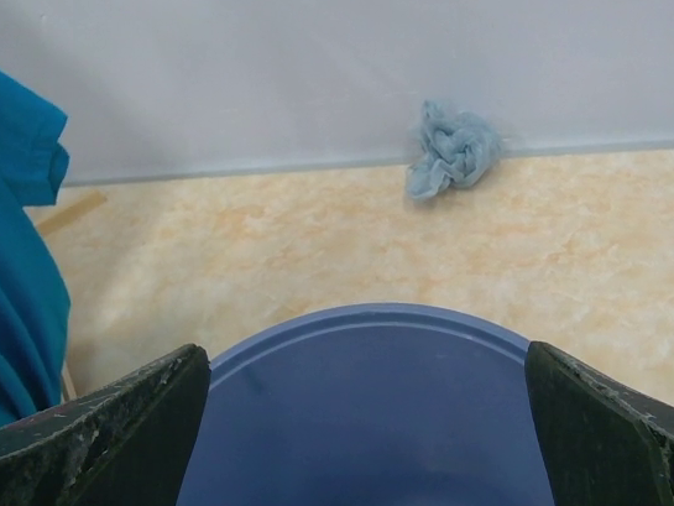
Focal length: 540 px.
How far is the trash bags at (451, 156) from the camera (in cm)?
66.4
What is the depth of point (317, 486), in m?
0.366
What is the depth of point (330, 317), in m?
0.272
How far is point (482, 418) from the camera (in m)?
0.308
